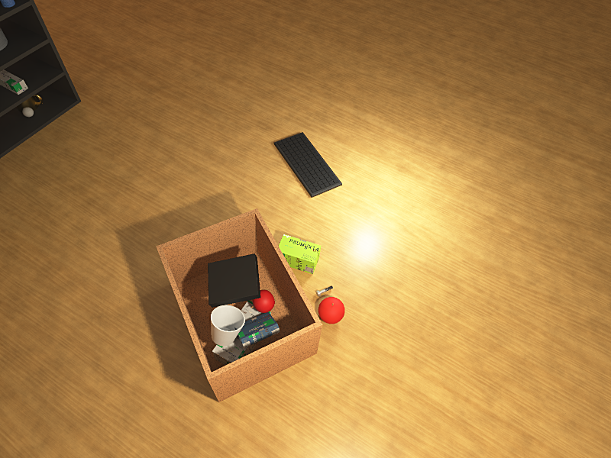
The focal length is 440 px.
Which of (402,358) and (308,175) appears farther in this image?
(308,175)

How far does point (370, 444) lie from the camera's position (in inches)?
45.26

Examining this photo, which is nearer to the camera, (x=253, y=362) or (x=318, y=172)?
(x=253, y=362)

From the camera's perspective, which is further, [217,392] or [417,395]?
[417,395]

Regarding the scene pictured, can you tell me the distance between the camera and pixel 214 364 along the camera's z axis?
1.245 m

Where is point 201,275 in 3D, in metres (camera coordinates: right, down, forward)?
(-0.331, 0.147, 1.401)

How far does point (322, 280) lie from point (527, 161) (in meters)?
0.991

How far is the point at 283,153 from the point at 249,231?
475mm

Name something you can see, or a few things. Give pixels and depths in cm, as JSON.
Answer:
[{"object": "cup", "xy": [226, 322], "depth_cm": 121.7}, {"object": "box", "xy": [257, 330], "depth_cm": 116.6}, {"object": "keyboard", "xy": [308, 164], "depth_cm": 166.6}]

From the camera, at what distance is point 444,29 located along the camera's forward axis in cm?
224.8

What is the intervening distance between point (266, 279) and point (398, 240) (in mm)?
473

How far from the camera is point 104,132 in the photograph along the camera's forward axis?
1.737 meters

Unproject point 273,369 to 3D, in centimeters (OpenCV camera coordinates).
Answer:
(-8.6, 37.9, 119.2)

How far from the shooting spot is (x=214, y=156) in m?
1.692

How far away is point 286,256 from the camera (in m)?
1.385

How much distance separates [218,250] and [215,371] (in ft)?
1.370

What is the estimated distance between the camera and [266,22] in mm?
2213

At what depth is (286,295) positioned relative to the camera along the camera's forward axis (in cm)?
131.0
